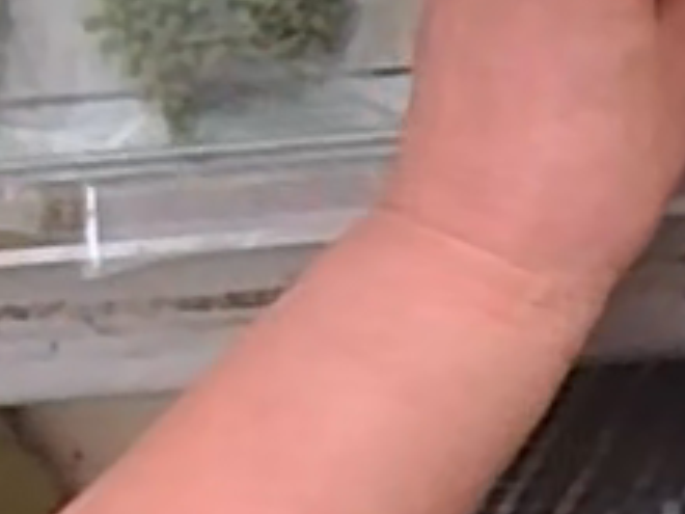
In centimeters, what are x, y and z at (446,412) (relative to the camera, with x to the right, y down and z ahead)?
(2.2, 3.2, 38.1)

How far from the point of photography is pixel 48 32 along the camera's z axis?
536 millimetres

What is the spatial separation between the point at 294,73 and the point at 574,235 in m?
0.14

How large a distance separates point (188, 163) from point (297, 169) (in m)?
0.03

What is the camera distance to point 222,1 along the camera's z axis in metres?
0.50

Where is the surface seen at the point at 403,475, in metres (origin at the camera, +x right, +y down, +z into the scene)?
(0.013, 0.045, 0.379)

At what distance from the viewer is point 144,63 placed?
0.52 m

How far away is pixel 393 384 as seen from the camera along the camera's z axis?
0.38m

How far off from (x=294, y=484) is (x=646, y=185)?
10.2 cm

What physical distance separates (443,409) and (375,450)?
0.02 metres

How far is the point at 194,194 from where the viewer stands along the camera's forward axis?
1.702 ft

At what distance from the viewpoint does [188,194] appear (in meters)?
0.52

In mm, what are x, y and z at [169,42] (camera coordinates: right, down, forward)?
(-47, -59, 509)

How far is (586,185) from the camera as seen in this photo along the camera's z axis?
0.40 meters

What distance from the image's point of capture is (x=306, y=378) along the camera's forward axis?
380 millimetres

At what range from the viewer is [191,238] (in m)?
0.52

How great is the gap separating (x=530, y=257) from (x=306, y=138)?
132 mm
